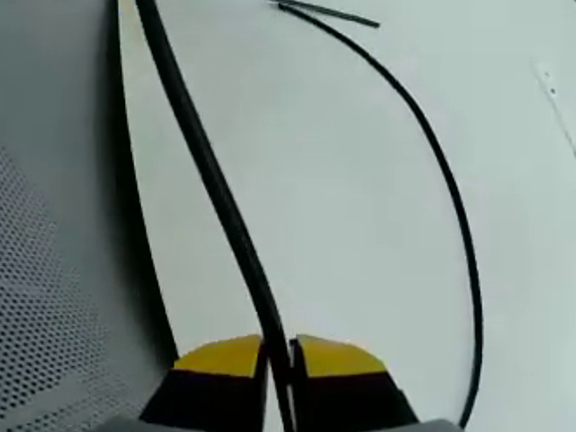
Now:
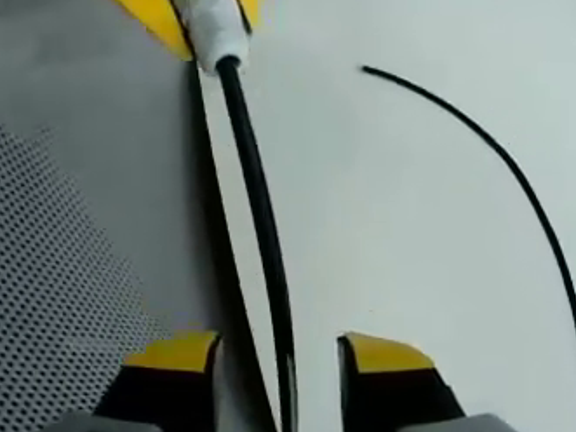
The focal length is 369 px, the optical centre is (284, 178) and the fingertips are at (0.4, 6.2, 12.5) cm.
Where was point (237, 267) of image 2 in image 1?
[141, 203]
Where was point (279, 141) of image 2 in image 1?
[192, 68]
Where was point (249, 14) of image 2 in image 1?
out of view
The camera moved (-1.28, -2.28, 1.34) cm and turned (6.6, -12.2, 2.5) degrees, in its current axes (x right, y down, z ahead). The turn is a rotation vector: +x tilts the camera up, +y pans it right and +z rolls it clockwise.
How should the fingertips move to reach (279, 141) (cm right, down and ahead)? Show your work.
Same point in image 1: (192, 68)
Lens distortion: too large to triangulate
Depth ≈ 31.3 cm
Right of the camera = (x − centre x) × depth / focal length = (279 − 284) × 31.3 / 369 = -0.4 cm
Down from the camera = (y − centre y) × depth / focal length = (141 − 178) × 31.3 / 369 = -3.1 cm
Offset = (right, down, depth) − fingertips = (-0.4, -3.1, 31.3) − (0.4, 6.2, 12.5) = (-0.8, -9.3, 18.8) cm
Between the fingers? no
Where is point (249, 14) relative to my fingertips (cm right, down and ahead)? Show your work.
Same point in image 1: out of view, so can't triangulate
Depth ≈ 13.1 cm
Right of the camera ≈ -1.3 cm
Down from the camera ≈ -6.2 cm
Offset = (right, down, depth) − fingertips = (-1.3, -6.2, 13.1) − (0.4, 6.2, 12.5) = (-1.7, -12.4, 0.6) cm
Between the fingers? no
